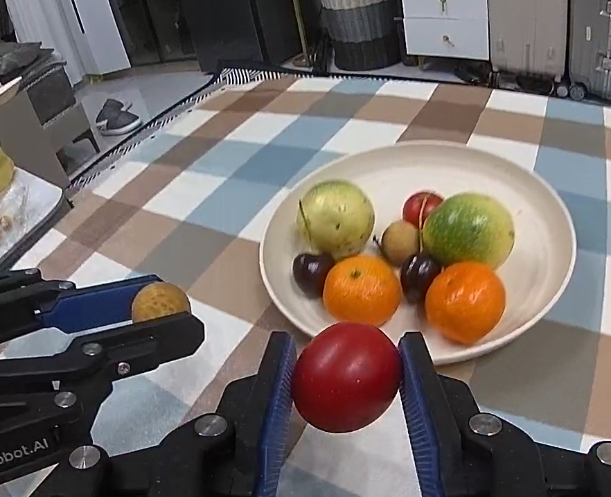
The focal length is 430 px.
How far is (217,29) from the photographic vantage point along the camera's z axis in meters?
2.310

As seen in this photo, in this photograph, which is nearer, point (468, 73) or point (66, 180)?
point (66, 180)

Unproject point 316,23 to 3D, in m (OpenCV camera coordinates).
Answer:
(0.039, -1.292, 2.211)

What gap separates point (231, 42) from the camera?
7.635 feet

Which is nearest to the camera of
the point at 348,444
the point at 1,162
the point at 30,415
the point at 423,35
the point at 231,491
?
the point at 231,491

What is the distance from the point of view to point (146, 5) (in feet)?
8.731

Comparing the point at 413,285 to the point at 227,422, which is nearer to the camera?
the point at 227,422

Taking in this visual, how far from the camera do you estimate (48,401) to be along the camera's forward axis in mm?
94

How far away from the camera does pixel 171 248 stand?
1.293ft

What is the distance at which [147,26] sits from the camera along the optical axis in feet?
9.226

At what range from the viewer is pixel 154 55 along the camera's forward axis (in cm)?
298.7

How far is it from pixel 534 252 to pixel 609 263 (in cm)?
6.5

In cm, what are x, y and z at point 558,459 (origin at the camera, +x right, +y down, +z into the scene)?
(4.9, 4.3, 6.6)

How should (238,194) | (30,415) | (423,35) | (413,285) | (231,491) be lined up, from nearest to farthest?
1. (231,491)
2. (30,415)
3. (413,285)
4. (238,194)
5. (423,35)

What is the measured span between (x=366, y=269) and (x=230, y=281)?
0.424 ft

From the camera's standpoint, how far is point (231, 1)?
6.926ft

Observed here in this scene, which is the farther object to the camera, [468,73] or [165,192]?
[468,73]

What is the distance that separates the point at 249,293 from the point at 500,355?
0.191 metres

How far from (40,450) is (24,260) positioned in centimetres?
45.0

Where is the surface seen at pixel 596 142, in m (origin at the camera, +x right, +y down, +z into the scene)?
(0.319, -0.118, 0.380)

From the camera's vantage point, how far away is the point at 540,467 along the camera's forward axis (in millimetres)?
60

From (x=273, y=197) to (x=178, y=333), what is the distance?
0.949ft

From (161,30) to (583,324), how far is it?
3.292m
